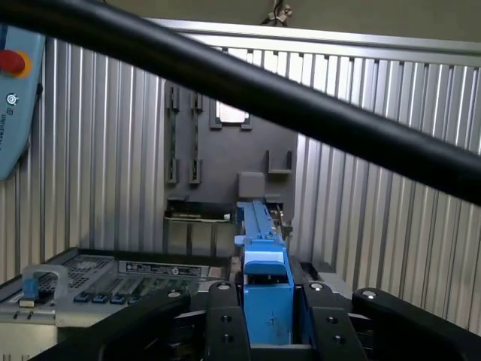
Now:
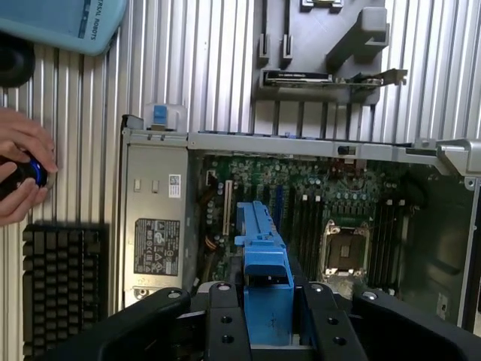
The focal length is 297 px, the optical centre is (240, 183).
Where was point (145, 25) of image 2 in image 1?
[55, 143]
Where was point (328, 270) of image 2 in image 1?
out of view
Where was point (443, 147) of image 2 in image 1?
hidden
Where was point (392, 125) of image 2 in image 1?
[308, 241]
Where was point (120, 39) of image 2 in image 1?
[31, 158]
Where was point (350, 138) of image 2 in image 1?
hidden
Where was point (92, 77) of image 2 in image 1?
[4, 194]
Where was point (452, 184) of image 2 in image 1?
hidden
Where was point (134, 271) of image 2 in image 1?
out of view
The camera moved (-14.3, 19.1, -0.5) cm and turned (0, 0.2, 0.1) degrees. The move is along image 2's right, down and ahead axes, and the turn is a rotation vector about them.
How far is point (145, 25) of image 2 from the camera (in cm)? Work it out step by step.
Same point in image 1: (55, 143)
Lens distortion: small
With the camera's turn undone = (55, 143) rotated by (0, -0.2, -0.1) degrees = (53, 143)
Disparity in y = 143 - 25 = 118 px
Pixels from centre = 143 - 183 = -40 px
Depth = (focal length × move down - pixels from centre × move ahead) / disparity = (297 × 19.1 - (-40) × (-0.5)) / 118 = (5672.7 - 20) / 118 = 5652.7 / 118 = 47.9 cm
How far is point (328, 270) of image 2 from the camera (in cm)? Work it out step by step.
Same point in image 1: out of view, so can't triangulate
Estimated depth ≈ 48.7 cm
